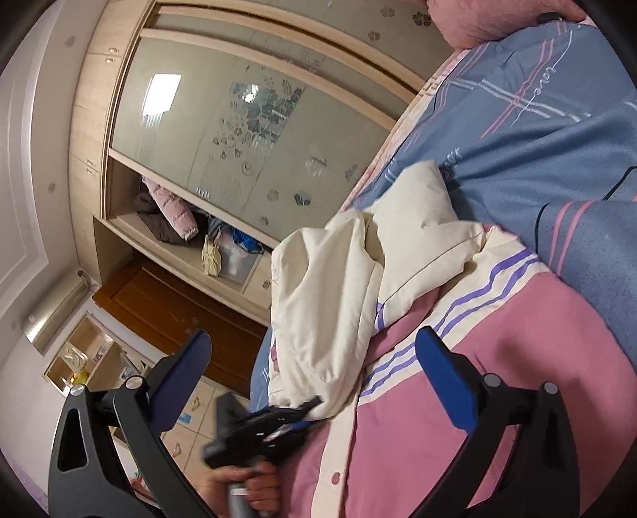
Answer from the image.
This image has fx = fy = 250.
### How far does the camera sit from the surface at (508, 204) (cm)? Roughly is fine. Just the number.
17

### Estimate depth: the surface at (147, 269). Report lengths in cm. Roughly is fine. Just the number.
217

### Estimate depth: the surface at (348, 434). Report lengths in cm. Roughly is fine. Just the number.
21

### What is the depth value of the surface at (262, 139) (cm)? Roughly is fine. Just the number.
95

